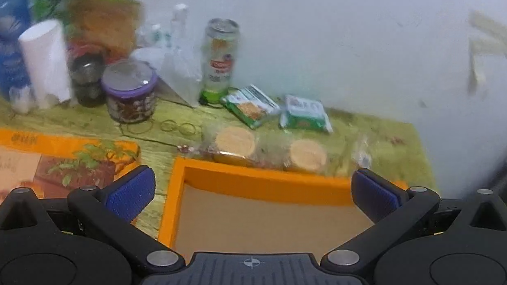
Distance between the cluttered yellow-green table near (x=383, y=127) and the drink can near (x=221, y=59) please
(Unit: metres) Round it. It's about 0.40 m.
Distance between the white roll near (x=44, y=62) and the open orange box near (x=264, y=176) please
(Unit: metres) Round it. It's about 0.43 m.
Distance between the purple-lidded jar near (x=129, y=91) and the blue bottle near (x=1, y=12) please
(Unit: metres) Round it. It's about 0.29 m.
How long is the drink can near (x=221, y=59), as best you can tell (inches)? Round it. Somewhere around 7 in.
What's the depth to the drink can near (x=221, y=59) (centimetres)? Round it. It's roughly 54 cm from the lens.
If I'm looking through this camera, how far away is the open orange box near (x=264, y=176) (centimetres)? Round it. It's about 42 cm away.
